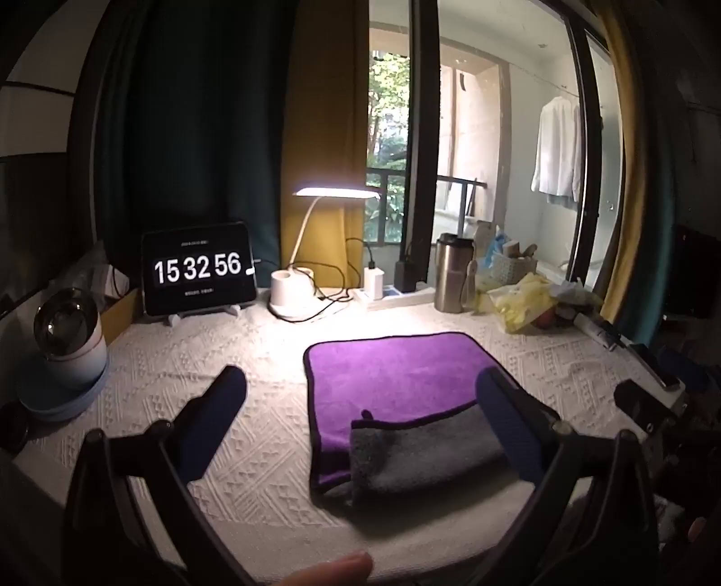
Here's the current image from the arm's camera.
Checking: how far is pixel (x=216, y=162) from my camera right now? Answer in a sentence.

Pixel (x=216, y=162) sits 48.4 cm from the camera.

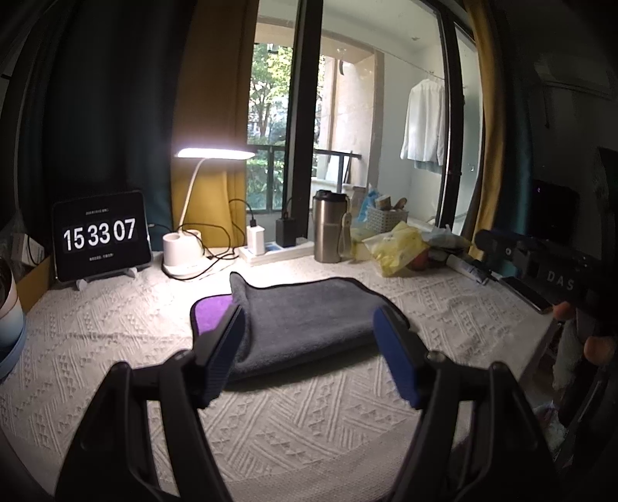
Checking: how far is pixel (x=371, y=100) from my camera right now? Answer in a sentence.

Pixel (x=371, y=100) sits 209.6 cm from the camera.

